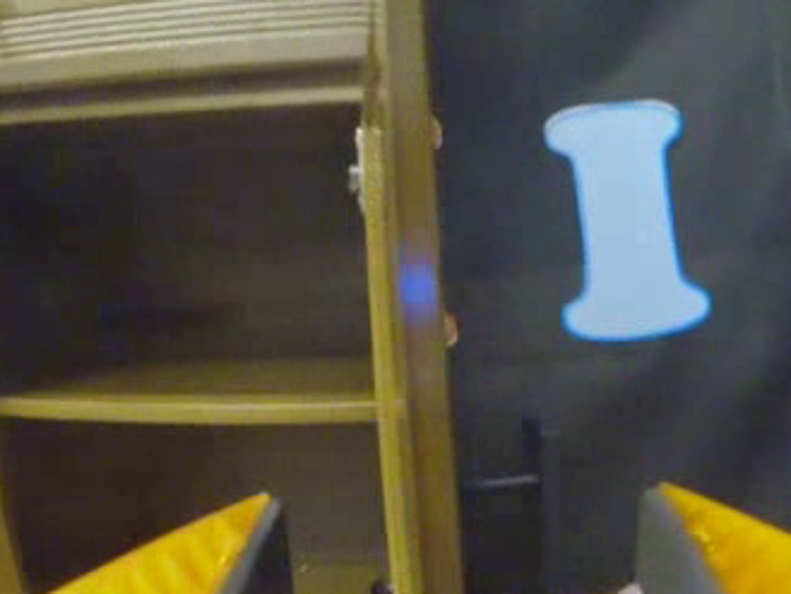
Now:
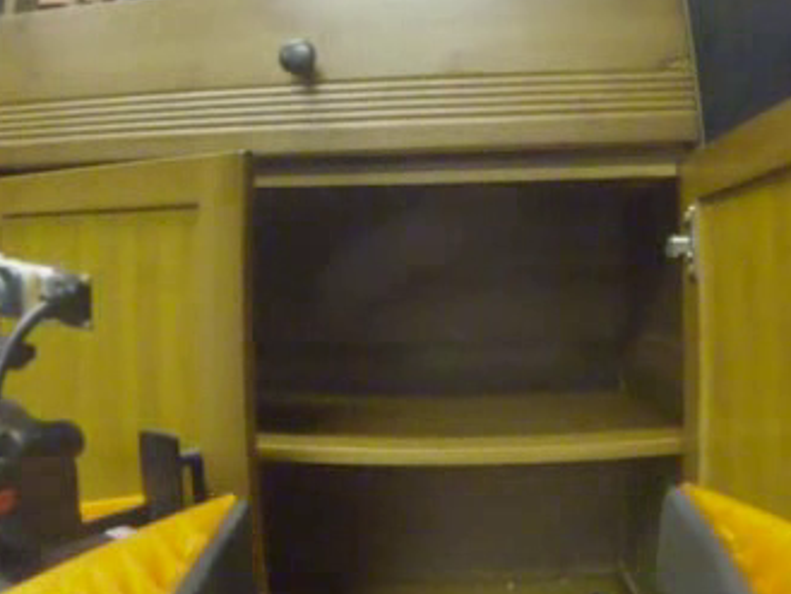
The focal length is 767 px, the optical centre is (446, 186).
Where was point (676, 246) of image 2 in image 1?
[354, 178]
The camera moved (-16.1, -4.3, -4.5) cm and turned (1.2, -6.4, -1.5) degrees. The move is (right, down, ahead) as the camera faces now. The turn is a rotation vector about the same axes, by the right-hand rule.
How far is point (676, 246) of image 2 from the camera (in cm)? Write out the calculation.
Match in image 1: (354, 178)
Lens distortion: too large to triangulate
Depth by eye ≈ 51.0 cm
